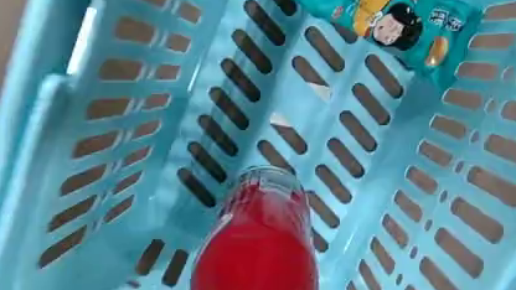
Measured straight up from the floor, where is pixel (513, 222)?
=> 14.7 cm
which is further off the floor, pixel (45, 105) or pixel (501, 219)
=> Pixel (45, 105)
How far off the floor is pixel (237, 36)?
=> 0.0 cm
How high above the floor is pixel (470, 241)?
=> 12.6 cm
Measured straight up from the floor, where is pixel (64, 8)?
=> 17.3 cm
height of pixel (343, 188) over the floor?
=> 0.0 cm
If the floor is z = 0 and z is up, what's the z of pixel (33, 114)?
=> 17.5 cm
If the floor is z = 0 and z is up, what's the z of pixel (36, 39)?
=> 17.8 cm
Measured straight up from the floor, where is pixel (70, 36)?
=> 16.8 cm
